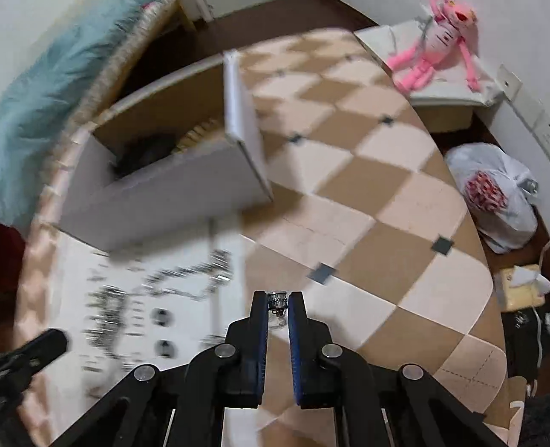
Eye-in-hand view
hey which is further back, the plastic bag at (492, 198) or the spot at pixel (106, 295)
The farther one is the plastic bag at (492, 198).

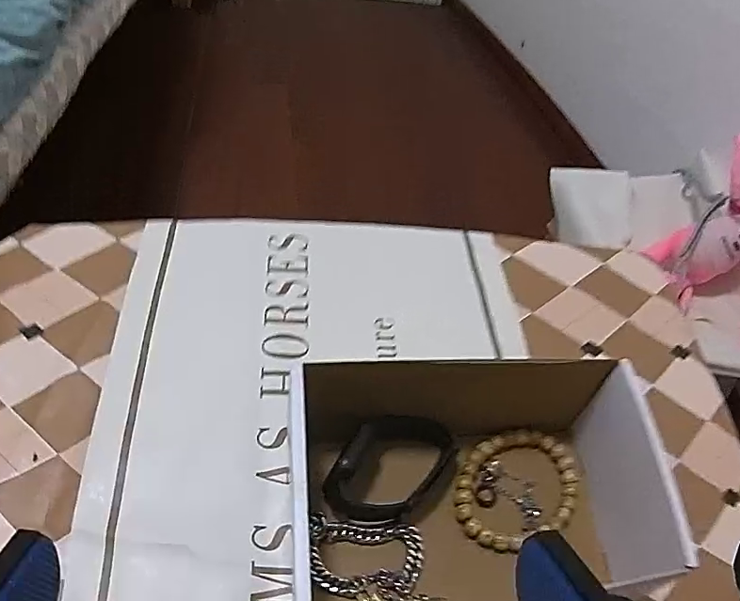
hey which is further back, the white lettered runner at (185, 576) or the spot at pixel (635, 336)
The farther one is the spot at pixel (635, 336).

